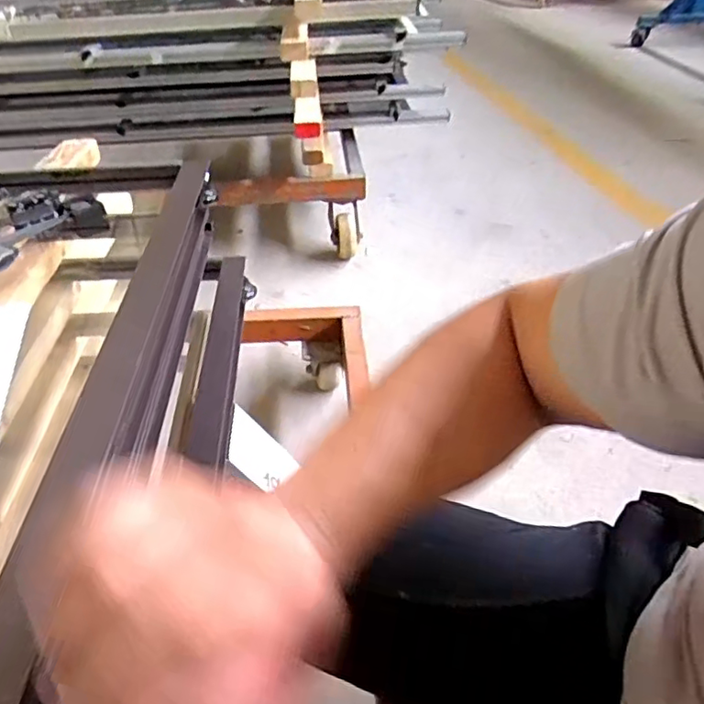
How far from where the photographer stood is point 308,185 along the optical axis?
1.551 meters

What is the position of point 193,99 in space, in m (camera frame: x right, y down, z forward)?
(-0.489, -0.777, 1.798)

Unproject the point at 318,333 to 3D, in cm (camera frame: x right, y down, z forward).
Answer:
(-6.6, -3.5, 112.9)

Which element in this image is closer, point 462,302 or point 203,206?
point 203,206

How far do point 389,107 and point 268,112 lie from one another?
423mm

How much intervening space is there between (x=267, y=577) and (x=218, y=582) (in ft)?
0.059

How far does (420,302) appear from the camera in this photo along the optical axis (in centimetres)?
147.0

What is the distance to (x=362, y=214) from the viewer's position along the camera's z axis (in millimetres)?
1806

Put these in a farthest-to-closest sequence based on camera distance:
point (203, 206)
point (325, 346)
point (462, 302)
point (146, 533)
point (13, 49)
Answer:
point (13, 49) → point (462, 302) → point (325, 346) → point (203, 206) → point (146, 533)

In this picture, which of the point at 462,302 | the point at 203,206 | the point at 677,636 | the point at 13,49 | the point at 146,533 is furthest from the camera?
the point at 13,49

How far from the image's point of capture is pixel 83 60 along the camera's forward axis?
5.048ft

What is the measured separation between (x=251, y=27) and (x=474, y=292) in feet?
2.886

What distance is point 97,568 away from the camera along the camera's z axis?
19.9 cm

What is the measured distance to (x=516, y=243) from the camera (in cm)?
172.1

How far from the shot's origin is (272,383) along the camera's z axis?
1241mm

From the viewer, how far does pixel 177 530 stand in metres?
0.218

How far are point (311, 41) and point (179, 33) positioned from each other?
0.370m

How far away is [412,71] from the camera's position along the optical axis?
248.6 cm

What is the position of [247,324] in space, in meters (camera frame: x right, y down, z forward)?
(-0.203, -0.052, 1.124)

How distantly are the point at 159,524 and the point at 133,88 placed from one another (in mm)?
1823

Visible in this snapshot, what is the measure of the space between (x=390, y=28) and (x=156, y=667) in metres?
1.608

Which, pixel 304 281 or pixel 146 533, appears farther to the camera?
pixel 304 281

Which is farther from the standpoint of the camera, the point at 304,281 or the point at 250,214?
the point at 250,214
